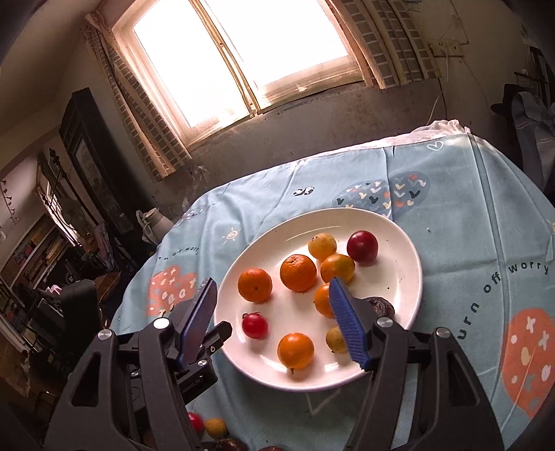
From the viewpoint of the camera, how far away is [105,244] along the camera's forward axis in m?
1.488

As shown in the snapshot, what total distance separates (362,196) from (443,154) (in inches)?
8.03

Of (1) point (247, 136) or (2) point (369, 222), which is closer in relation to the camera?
(2) point (369, 222)

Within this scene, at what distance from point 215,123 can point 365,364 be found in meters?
1.186

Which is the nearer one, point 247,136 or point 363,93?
point 363,93

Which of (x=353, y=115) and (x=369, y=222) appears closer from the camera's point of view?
(x=369, y=222)

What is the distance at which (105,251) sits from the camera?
1503mm

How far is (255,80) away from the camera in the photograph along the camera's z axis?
0.848 metres

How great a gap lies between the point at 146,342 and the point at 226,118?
1.127 metres

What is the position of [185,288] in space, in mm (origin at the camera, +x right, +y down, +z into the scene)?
(-170, 117, 358)

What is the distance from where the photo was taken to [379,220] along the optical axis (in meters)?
0.261

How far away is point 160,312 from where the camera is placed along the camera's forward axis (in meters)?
0.341

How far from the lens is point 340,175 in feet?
1.430

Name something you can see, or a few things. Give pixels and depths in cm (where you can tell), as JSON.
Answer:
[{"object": "small yellow fruit", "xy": [215, 427]}, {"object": "white plate", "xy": [409, 249], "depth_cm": 20.4}, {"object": "red tomato", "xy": [255, 324], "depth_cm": 22.3}, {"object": "large orange", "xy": [255, 284], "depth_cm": 26.9}]

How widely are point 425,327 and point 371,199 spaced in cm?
21.0

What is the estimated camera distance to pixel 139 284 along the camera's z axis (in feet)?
1.412

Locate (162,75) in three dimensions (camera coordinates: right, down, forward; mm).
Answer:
(-713, -939, 945)

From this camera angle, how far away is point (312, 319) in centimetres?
22.6
